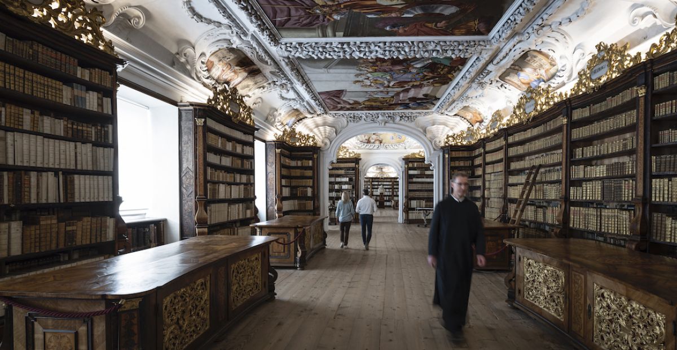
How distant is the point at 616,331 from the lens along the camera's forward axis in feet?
8.82

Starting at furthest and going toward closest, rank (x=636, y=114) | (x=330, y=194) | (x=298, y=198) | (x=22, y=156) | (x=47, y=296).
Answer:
1. (x=330, y=194)
2. (x=298, y=198)
3. (x=636, y=114)
4. (x=22, y=156)
5. (x=47, y=296)

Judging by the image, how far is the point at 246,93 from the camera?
8.53 meters

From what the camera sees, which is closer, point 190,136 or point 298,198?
point 190,136

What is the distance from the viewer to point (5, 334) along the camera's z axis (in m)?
2.28

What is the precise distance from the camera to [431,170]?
1642 centimetres

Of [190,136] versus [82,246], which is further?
[190,136]

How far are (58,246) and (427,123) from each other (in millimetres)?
11221

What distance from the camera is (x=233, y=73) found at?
7.34m

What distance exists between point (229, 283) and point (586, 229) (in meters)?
5.16

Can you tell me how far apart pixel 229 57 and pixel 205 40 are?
833 mm

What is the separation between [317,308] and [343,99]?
6.87m

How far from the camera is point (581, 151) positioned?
18.8ft

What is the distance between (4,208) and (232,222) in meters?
4.68

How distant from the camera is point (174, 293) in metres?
2.71

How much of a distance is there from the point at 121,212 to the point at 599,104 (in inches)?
295

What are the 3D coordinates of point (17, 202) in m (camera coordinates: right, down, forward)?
(-2.78, 0.23, 3.15)

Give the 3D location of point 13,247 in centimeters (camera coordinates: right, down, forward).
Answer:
(-278, 62, 312)

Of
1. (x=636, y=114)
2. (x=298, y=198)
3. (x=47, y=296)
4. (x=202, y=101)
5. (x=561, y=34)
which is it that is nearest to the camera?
(x=47, y=296)

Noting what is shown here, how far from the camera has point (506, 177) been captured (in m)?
8.48

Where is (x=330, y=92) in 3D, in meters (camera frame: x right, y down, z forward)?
(-0.20, -2.14, 9.48)

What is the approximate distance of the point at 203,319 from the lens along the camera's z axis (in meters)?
3.16

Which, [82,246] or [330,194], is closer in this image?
[82,246]
